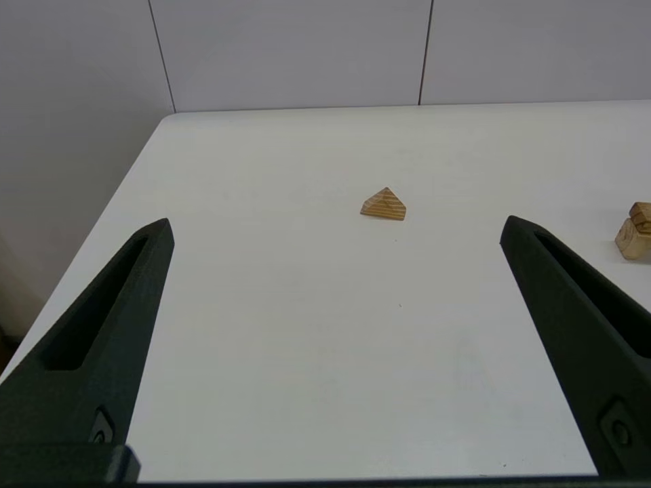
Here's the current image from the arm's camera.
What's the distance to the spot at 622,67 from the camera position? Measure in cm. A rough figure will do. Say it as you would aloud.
Sixty-seven centimetres
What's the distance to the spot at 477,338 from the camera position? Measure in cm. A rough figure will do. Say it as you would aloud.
Thirty-six centimetres
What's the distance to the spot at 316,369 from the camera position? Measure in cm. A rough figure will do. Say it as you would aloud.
Thirty-four centimetres
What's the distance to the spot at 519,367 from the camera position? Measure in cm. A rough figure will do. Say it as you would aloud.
Thirty-four centimetres
